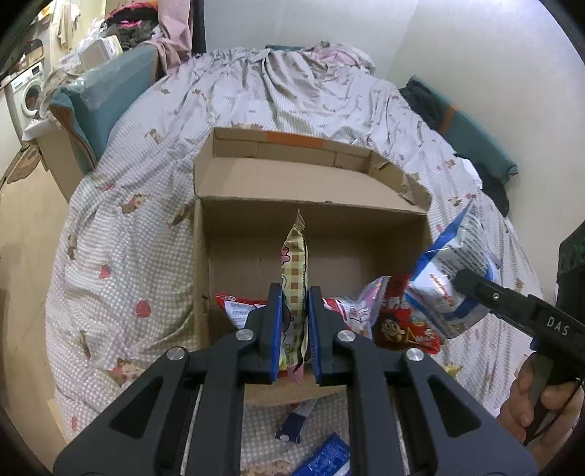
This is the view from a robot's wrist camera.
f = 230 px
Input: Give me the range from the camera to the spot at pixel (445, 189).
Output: 0.529m.
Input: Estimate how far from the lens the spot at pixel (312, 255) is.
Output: 0.309m.
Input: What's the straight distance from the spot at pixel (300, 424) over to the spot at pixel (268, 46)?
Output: 1.657m.
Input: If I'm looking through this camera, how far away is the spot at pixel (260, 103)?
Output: 0.607m.
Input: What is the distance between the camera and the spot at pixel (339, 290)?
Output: 0.303m.
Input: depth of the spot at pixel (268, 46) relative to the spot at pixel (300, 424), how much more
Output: 0.872m.
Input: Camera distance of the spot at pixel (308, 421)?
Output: 0.196m.
